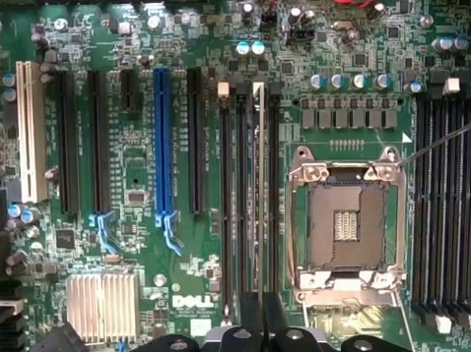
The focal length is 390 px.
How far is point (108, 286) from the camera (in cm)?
24.7
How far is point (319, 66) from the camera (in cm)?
24.6
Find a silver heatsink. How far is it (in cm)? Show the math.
Pixel: (103, 303)
Endpoints: (67, 310), (138, 304)
Size in the image = √((138 − 67)² + (310 − 304)²) = 71 px
Real size ≈ 4.6 cm
Distance = focal length × real size / size in the image = 390 × 4.6 / 71 = 25.3 cm
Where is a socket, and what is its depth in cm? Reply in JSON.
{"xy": [346, 220], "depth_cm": 25.1}
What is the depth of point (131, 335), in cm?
25.3
